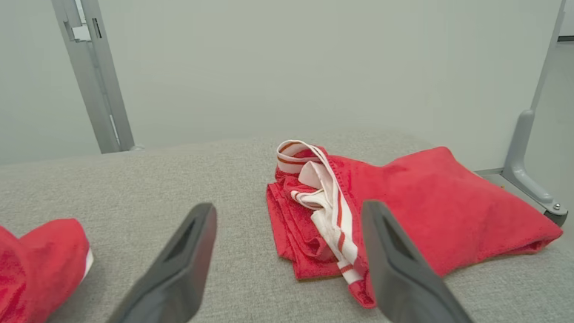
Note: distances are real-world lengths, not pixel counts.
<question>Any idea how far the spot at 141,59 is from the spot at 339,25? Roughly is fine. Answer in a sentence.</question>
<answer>Taking depth into account, the spot at 141,59 and the spot at 339,25 are 41 centimetres apart.</answer>
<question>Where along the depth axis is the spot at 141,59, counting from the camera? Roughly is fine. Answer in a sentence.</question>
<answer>The estimated depth of the spot at 141,59 from the camera is 72 centimetres.</answer>
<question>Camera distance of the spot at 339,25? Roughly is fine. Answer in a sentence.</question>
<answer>Measured from the camera, the spot at 339,25 is 77 centimetres away.</answer>
